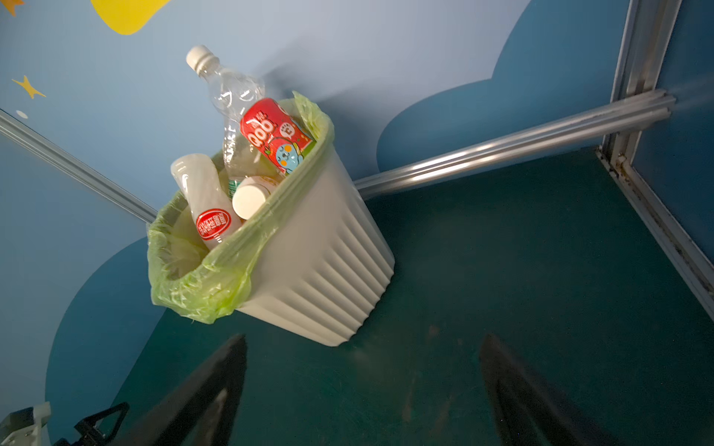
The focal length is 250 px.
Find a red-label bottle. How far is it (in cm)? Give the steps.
Pixel: (274, 131)
Endpoints: (259, 151), (292, 119)
Apparent size = √((292 − 259)² + (151 − 119)²) = 46 px
Actual size ≈ 5.7 cm
Distance = focal length × actual size ÷ apparent size = 250 × 5.7 ÷ 46 = 31.0 cm
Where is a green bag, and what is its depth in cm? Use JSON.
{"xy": [193, 285], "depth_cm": 21.4}
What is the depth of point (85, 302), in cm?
66.8
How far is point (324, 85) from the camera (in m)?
0.438
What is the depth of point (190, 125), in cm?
54.3
